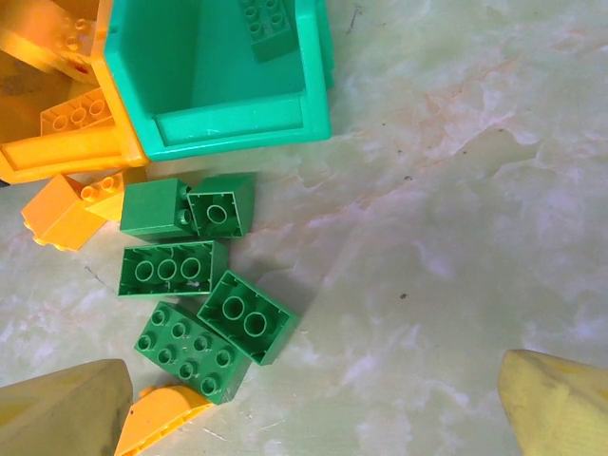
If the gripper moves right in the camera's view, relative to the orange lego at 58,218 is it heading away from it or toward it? away from it
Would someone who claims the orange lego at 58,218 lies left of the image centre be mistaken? no
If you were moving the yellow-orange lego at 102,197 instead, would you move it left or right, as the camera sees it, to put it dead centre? right
